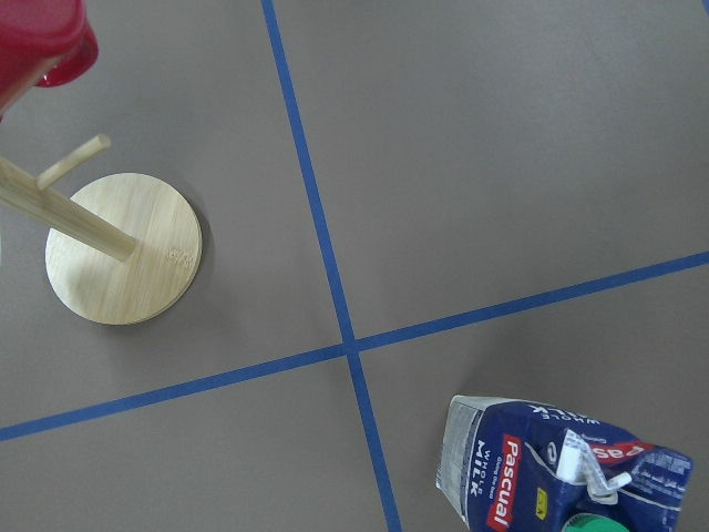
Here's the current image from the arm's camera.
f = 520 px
- depth of the surface at (345, 131)
[millimetres]
- 454 mm.
- Estimate how far from the lens the surface at (99, 356) is. [millimetres]
- 419 mm.
- 800 mm: is the wooden mug tree at (123, 246) farther than that from the camera? Reply YES or NO.
- NO.
- Tell me if the surface at (38, 18) is nearer to the camera than 80 mm. Reply YES or NO.
- NO.
- From where this photo was taken, how far away is the surface at (706, 449), in millimetres?
- 398 mm.
- How much distance separates the camera from the surface at (327, 392), in millimetres?
- 411 mm.
- I want to know how far the surface at (93, 248) is from the camera. [millimetres]
- 424 mm.
- What's the distance from my viewpoint to the surface at (259, 236), in millimetres?
- 436 mm.
